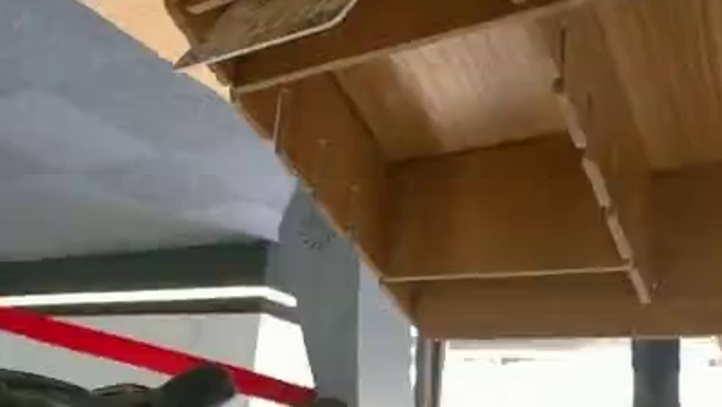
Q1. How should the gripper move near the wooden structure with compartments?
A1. Move slowly and keep clear of its thin divider edges to avoid knocking or chipping them.

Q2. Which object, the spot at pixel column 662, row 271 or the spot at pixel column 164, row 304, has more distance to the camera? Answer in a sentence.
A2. The more distant is the spot at pixel column 164, row 304.

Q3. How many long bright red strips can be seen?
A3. One

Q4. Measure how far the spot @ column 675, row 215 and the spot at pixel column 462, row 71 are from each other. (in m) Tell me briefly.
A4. It comes to 0.09 metres.

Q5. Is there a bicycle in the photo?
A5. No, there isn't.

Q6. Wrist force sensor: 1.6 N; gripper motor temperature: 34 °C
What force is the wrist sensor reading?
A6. 1.6 N

